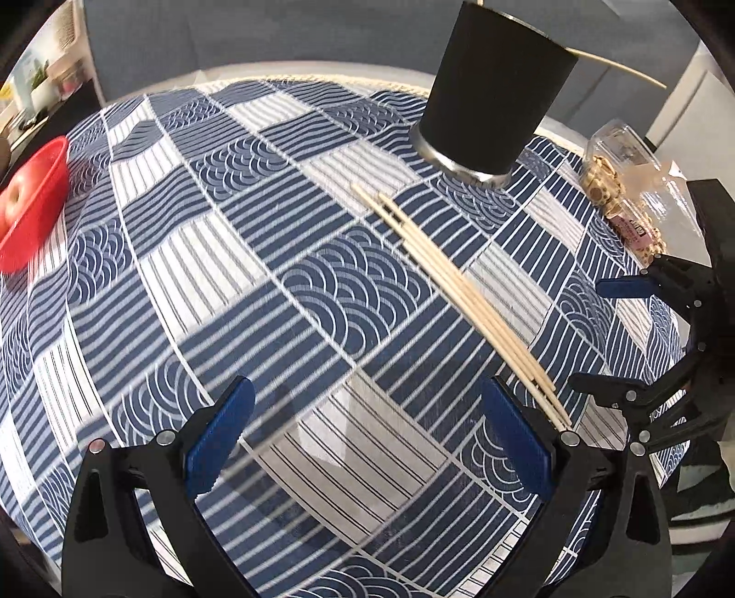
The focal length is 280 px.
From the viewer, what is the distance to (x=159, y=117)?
0.224 metres

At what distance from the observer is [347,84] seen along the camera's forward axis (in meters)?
0.292

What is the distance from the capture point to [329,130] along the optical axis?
0.236m

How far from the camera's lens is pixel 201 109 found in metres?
0.236

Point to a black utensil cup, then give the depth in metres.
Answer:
(496, 87), 0.151 metres

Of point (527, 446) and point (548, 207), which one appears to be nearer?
point (527, 446)

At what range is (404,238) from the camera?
191 mm

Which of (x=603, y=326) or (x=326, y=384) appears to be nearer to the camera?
(x=326, y=384)

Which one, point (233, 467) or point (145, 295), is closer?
point (233, 467)

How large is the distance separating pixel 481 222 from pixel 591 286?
13.5 cm

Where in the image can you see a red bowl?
[32,215]

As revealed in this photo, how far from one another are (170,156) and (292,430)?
0.857ft

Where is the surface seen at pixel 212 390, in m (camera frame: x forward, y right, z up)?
(0.131, -0.083, -0.049)

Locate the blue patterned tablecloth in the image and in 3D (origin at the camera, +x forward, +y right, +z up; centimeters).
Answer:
(229, 275), at (16.0, -8.5, 1.5)

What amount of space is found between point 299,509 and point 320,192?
20.7 cm

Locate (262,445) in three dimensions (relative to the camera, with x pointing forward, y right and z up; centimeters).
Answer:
(12.5, -5.4, -7.5)

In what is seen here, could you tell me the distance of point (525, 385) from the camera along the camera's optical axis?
0.526ft

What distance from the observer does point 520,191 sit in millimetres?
247

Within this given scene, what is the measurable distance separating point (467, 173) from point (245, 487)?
0.941 feet

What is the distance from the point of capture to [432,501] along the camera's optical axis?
0.124 metres
